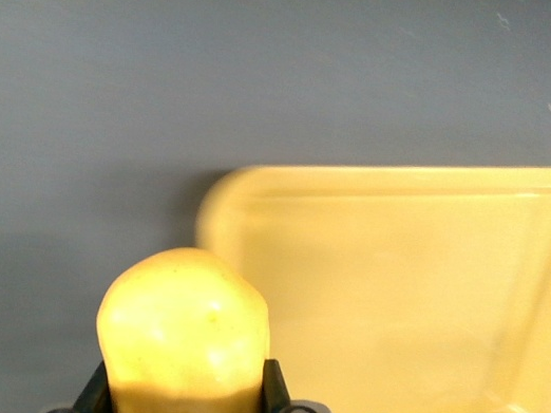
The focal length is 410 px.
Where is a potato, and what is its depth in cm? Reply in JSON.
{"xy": [182, 344], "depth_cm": 13.3}
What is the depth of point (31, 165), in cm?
23.4
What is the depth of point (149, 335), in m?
0.133
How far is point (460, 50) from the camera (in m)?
0.267
